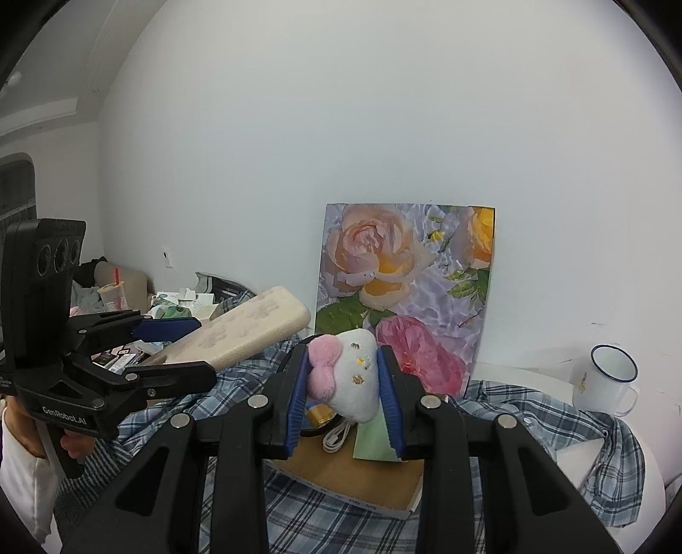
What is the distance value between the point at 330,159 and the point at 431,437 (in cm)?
50.0

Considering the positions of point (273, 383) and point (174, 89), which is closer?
point (273, 383)

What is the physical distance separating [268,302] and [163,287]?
3.903 feet

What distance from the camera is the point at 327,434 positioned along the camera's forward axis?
1.020 feet

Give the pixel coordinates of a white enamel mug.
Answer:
(605, 379)

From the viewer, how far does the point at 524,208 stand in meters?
0.33

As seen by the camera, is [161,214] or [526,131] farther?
[161,214]

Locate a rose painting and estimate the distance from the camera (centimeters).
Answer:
(405, 290), 40.1 centimeters

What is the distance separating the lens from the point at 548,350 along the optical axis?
36.7 centimetres

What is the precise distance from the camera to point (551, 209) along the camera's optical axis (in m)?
0.31

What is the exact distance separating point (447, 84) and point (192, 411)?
694 millimetres

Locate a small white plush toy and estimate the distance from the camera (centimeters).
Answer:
(358, 384), 10.2 centimeters

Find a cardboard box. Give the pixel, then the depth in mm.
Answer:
(354, 477), 256 mm

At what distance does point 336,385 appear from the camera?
10.2cm

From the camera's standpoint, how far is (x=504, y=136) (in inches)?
12.12

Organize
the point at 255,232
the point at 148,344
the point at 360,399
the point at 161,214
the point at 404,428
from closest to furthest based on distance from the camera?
the point at 404,428, the point at 360,399, the point at 148,344, the point at 255,232, the point at 161,214

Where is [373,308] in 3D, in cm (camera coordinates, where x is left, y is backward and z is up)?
(-5.5, -43.3, -4.0)

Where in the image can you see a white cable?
(337, 439)

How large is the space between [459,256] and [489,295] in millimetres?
116

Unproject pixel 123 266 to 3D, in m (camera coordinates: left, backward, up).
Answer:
(1.546, -1.390, 0.126)

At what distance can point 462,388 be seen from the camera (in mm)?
351

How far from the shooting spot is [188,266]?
862mm
